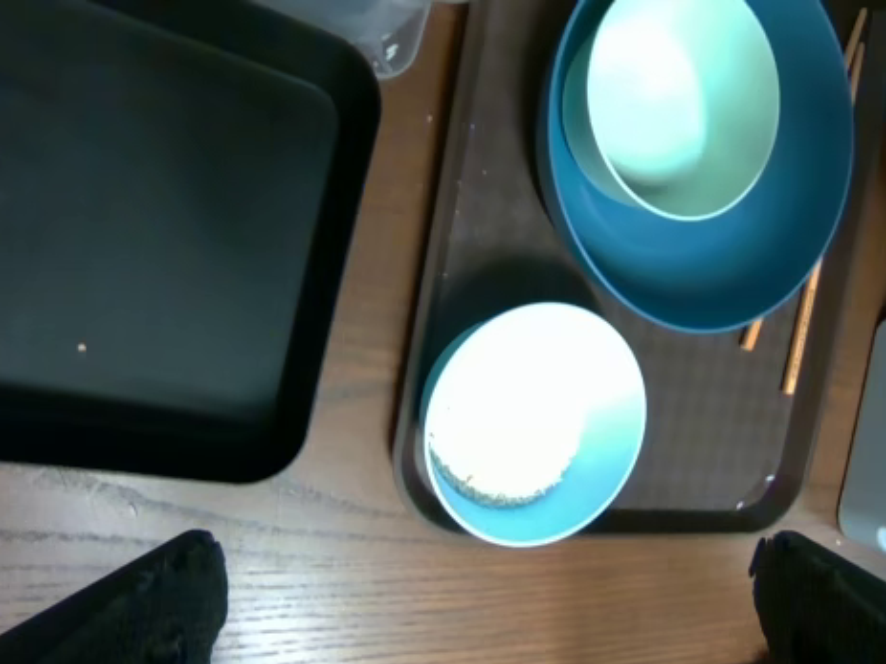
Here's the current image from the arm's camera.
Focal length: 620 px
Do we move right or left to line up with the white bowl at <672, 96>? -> Right
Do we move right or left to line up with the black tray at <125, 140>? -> Left
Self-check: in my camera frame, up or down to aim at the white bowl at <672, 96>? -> Up
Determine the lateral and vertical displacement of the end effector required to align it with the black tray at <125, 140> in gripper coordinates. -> 5.9 inches to the left, then 1.4 inches up
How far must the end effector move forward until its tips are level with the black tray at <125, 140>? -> Approximately 7.6 inches
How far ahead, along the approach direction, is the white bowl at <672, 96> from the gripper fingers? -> Approximately 11.8 inches
